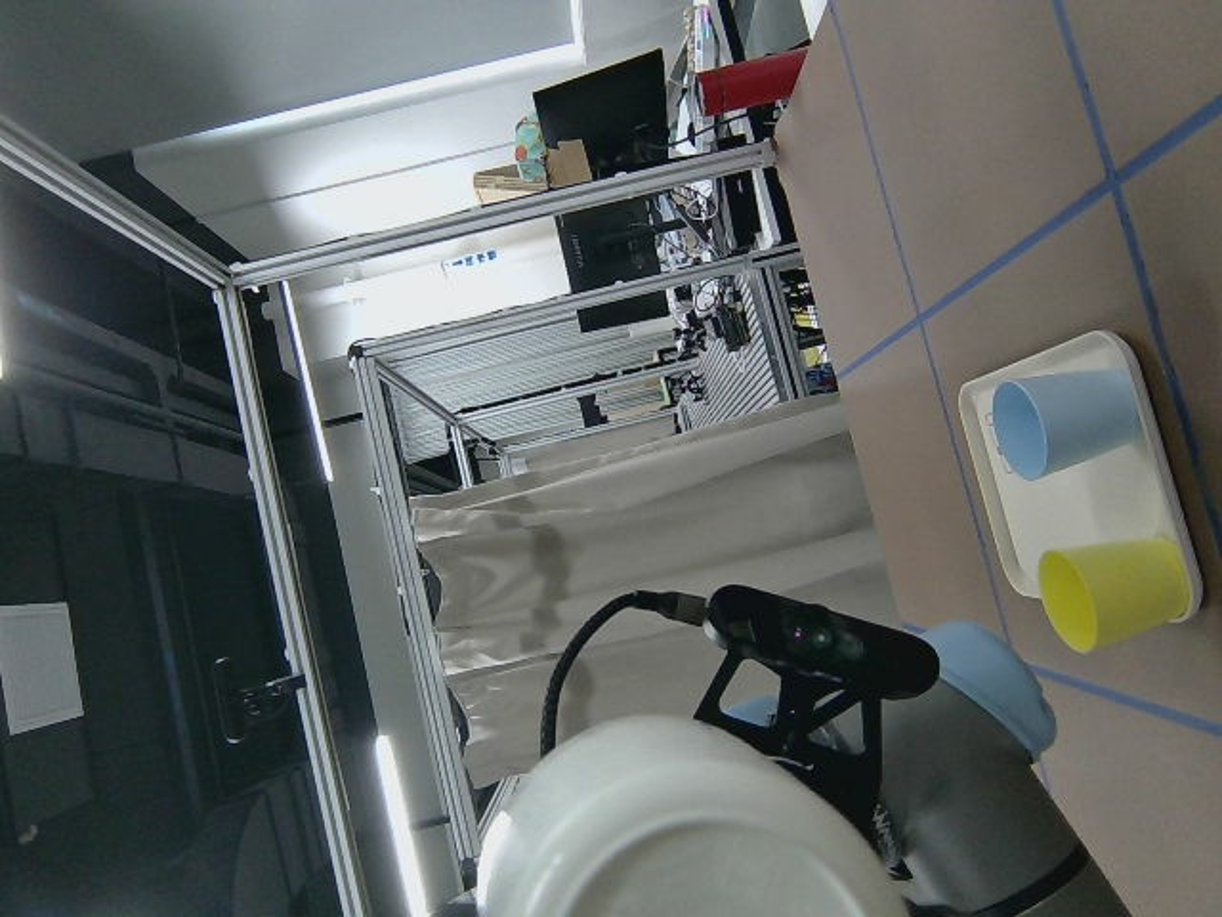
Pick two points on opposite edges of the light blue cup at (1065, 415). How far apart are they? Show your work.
Actual size ≈ 6.5 cm
Edges: (1057, 375), (1075, 463)
Size in pixels = √((1075 - 1057)² + (463 - 375)²) = 90 px
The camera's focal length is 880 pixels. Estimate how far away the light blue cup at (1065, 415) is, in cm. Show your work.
Depth = focal length · actual size / size in pixels = 880 · 6.5 / 90 = 63.6 cm
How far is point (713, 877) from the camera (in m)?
0.272
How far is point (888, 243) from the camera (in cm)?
105.1
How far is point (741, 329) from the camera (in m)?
2.220
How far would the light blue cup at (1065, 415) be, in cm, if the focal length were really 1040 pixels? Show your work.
Depth = focal length · actual size / size in pixels = 1040 · 6.5 / 90 = 75.1 cm
